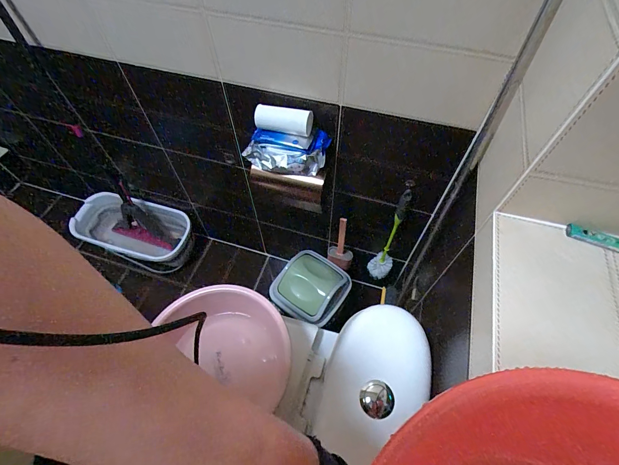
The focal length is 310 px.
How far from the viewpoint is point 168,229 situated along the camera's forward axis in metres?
1.550

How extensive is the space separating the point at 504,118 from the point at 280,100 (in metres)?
0.491

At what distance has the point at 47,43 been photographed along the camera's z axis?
37.38 inches

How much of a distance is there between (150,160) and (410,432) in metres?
1.318

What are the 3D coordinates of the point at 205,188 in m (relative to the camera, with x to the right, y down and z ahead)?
(-0.452, -0.190, 1.370)

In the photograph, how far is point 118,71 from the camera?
2.975ft

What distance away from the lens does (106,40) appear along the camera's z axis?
2.776 ft

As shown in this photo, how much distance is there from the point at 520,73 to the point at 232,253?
137.6cm

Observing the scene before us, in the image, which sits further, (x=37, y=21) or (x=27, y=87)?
(x=27, y=87)

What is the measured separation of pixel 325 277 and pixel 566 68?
2.635ft

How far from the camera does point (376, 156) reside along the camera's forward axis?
859mm

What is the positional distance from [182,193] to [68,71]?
0.557 metres

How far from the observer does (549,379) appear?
24.0cm

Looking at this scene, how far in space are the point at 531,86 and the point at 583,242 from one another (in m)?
0.253

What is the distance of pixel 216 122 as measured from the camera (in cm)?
100.0

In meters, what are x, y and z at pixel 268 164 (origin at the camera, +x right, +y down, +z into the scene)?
(-0.104, -0.171, 0.792)

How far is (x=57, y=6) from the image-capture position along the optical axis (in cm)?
79.8

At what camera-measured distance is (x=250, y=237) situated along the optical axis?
156.4 cm

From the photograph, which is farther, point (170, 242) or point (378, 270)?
point (170, 242)

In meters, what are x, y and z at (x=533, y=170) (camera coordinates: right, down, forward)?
(0.283, -0.079, 0.398)

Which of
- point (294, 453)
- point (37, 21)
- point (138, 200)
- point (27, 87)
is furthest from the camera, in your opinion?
point (138, 200)

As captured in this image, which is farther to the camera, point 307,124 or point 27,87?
point 27,87

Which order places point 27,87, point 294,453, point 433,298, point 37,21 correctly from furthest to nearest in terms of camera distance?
point 27,87, point 37,21, point 433,298, point 294,453
